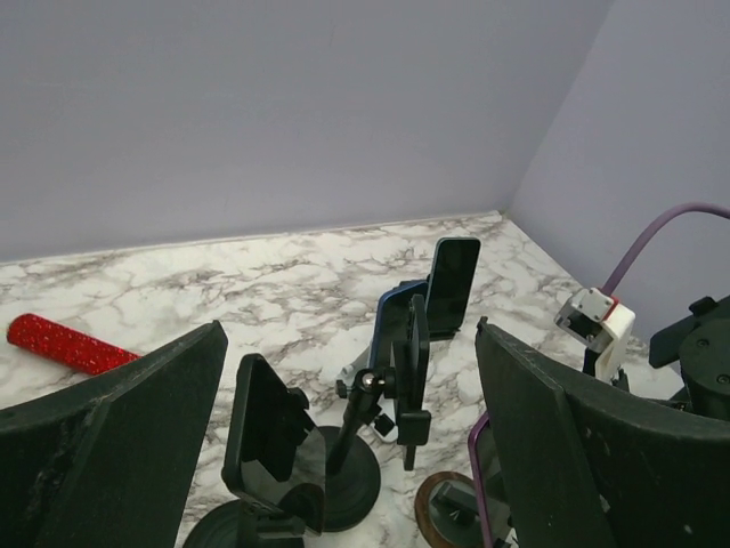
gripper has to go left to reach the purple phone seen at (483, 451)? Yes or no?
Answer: No.
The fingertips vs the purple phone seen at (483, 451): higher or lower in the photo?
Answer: In the photo, the fingertips appear higher than the purple phone seen at (483, 451).
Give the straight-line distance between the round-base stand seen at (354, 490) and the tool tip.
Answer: 0.378 m from the fingertips.
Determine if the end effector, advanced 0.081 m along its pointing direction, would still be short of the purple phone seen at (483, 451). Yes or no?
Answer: No.
